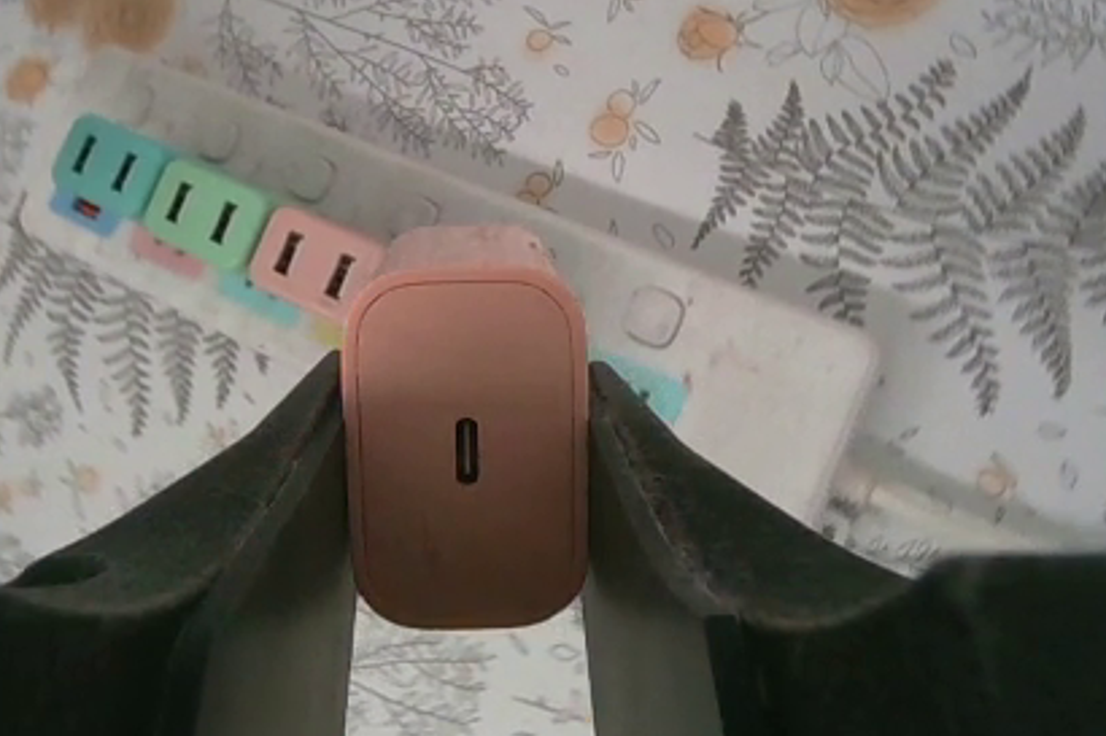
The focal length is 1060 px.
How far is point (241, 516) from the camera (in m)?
0.088
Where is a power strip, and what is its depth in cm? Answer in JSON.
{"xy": [756, 381], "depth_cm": 29.1}
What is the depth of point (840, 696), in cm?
4.9
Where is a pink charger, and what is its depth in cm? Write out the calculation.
Location: (462, 368)
Edges: (346, 427), (586, 427)
Size in pixels = 586 - 346 = 240 px
Physical size ~ 2.7 cm
Distance from the camera = focal length * physical size / size in pixels = 1060 * 2.7 / 240 = 11.9 cm
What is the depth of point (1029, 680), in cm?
3.4
